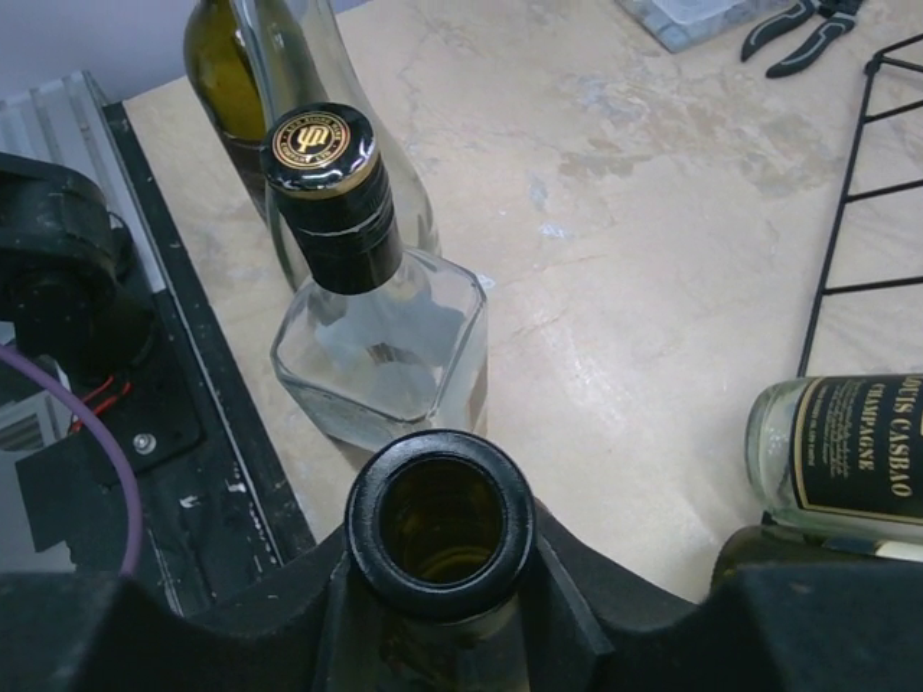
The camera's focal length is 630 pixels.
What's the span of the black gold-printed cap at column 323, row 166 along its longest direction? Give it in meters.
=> 0.051m
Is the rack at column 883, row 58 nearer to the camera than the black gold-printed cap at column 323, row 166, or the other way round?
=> The black gold-printed cap
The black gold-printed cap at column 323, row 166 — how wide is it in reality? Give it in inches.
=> 1.1in
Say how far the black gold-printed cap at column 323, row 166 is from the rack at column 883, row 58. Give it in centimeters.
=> 58.0cm
